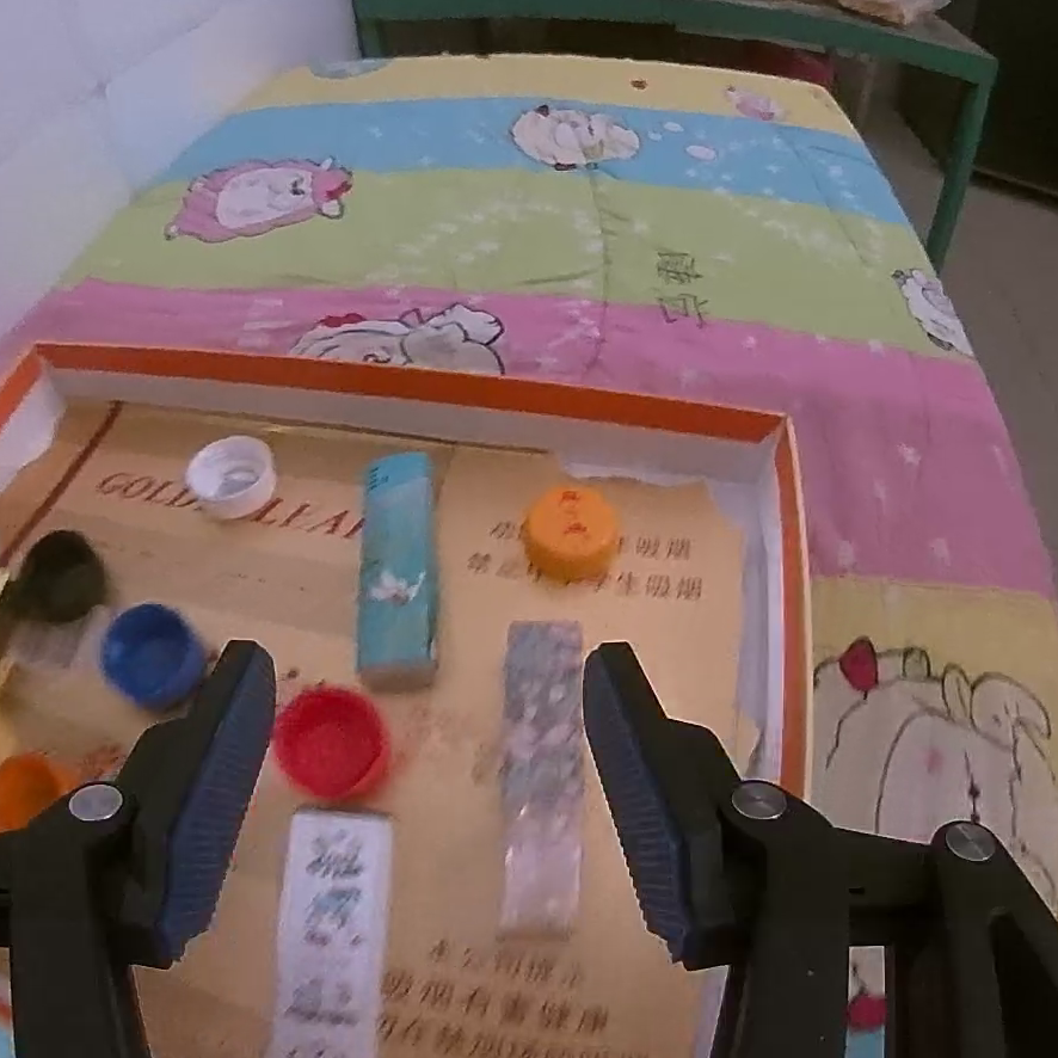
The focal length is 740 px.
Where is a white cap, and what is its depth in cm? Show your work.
Position in the image: (231, 477)
Edge pixels: (190, 492), (275, 464)
Span in pixels = sqrt((275 - 190)^2 + (492 - 464)^2) = 89 px
Actual span ≈ 3.1 cm
Depth = focal length * actual span / span in pixels = 740 * 3.1 / 89 = 25.8 cm
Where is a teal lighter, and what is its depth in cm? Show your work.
Position in the image: (401, 570)
Edge pixels: (360, 570), (438, 572)
Span in pixels = sqrt((438 - 360)^2 + (572 - 570)^2) = 78 px
Actual span ≈ 2.3 cm
Depth = focal length * actual span / span in pixels = 740 * 2.3 / 78 = 21.8 cm
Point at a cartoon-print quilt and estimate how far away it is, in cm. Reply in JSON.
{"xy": [569, 211], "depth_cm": 36.9}
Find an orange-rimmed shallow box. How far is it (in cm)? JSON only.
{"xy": [401, 381], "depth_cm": 24.8}
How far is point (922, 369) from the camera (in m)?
0.27
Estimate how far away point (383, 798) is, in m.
0.18
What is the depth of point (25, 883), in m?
0.06
